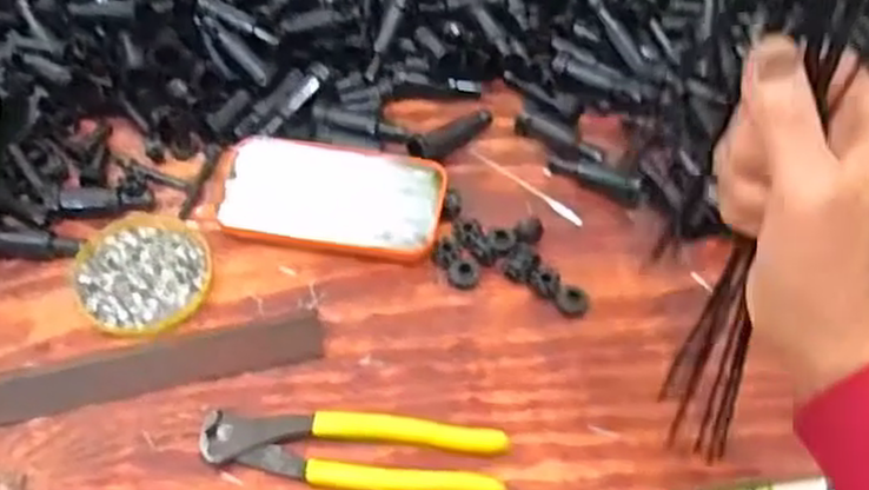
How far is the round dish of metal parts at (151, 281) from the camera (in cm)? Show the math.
Endpoints: (72, 273), (212, 273)
Real span: about 8.9 cm
Apparent span = 212 - 72 = 140 px
Focal length: about 880 px
Distance from the camera = focal length * real span / apparent span = 880 * 8.9 / 140 = 55.9 cm
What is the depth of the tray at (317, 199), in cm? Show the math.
Endpoints: (222, 181), (442, 212)
Real span: about 14.8 cm
Apparent span = sqrt((442 - 222)^2 + (212 - 181)^2) = 222 px
Distance from the camera = focal length * real span / apparent span = 880 * 14.8 / 222 = 58.7 cm
